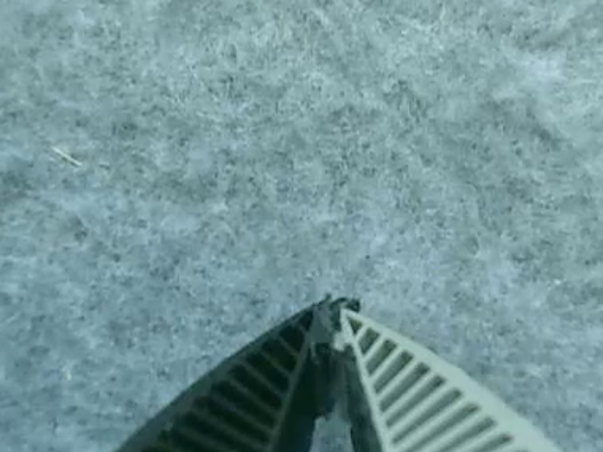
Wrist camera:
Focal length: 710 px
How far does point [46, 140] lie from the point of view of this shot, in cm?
14.5 cm.
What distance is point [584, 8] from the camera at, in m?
0.141 m.
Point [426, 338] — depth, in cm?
13.7 cm.
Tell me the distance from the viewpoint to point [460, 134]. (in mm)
140 mm.
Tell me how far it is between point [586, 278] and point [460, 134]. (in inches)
1.5 in.
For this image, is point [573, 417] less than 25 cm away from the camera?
Yep.
